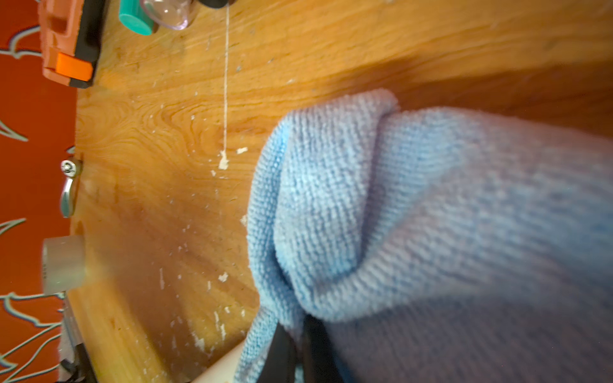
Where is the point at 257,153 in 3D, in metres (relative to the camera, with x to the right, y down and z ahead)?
(-0.027, -0.020, 0.135)

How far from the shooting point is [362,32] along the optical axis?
9.7 cm

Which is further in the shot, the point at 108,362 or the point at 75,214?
the point at 75,214

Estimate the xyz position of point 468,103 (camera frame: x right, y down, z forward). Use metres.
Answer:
(0.058, -0.027, 0.074)

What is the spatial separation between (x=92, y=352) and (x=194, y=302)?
0.356 m

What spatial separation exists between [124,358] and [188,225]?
0.225 meters

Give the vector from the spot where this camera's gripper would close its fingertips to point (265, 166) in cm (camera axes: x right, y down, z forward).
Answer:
(-1.4, -5.8, -1.2)

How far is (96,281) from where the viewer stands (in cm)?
35.1

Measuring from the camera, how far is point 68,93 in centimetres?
48.6

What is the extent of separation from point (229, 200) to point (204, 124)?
6.5 centimetres

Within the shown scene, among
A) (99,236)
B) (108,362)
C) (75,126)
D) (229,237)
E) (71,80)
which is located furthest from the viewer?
(75,126)

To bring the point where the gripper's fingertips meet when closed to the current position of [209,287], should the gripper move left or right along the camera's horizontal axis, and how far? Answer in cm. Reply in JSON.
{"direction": "left", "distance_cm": 6.9}

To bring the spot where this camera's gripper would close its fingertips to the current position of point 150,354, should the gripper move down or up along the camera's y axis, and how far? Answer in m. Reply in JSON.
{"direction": "down", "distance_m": 0.111}

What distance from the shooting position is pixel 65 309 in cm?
50.7

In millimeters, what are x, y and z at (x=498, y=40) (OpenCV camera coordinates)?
(65, -45, 70)

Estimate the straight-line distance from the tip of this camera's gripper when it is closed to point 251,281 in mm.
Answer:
51

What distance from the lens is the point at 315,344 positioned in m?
0.067

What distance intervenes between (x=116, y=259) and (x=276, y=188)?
0.331 m

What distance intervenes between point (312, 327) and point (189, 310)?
0.150 meters

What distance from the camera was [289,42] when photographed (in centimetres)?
12.2

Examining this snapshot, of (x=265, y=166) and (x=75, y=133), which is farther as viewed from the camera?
(x=75, y=133)

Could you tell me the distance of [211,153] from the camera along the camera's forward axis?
165 millimetres

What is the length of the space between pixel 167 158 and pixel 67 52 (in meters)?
0.320

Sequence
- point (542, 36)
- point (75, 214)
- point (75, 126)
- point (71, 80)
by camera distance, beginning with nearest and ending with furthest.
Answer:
point (542, 36)
point (71, 80)
point (75, 214)
point (75, 126)

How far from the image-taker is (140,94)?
0.253 metres

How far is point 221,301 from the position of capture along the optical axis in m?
0.153

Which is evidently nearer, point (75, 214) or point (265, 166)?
point (265, 166)
